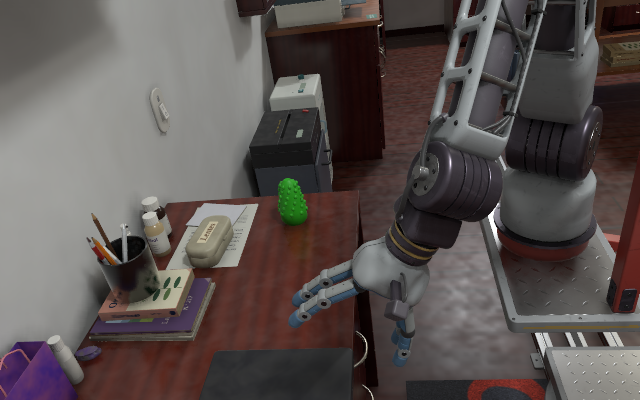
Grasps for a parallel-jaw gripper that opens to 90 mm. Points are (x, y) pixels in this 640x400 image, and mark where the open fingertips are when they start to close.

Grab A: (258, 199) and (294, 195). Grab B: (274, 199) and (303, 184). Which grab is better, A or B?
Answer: B

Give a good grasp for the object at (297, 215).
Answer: [[272, 190], [306, 192]]

